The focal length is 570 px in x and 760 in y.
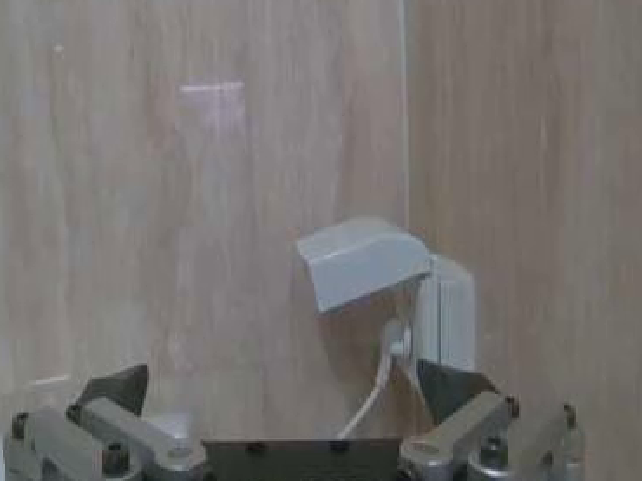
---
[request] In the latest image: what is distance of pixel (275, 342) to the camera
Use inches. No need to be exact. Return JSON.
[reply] {"answer_in": 24}
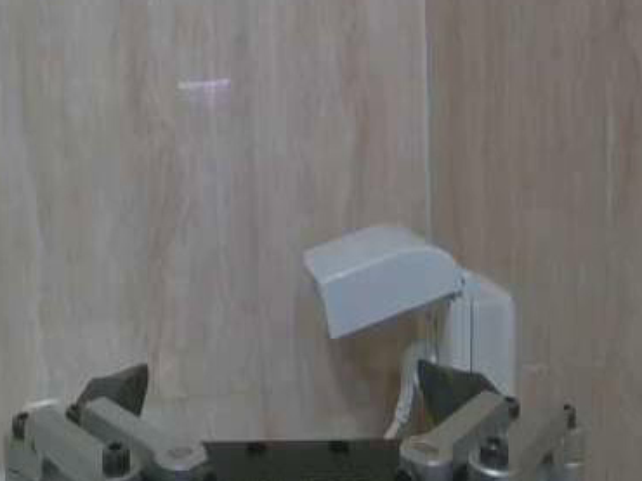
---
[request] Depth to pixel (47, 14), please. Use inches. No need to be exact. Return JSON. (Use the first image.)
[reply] {"answer_in": 21}
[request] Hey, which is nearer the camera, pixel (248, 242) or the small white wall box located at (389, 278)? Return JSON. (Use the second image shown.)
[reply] {"answer": "small white wall box located at (389, 278)"}
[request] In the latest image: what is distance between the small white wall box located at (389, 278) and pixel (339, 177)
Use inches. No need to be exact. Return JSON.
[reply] {"answer_in": 7}
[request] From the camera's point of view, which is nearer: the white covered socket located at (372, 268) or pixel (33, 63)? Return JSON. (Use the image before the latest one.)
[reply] {"answer": "white covered socket located at (372, 268)"}
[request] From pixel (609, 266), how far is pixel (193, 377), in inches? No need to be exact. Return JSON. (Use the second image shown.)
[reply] {"answer_in": 14}
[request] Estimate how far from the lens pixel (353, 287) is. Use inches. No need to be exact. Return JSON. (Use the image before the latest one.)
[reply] {"answer_in": 18}
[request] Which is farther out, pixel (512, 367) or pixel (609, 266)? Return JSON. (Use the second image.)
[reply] {"answer": "pixel (512, 367)"}
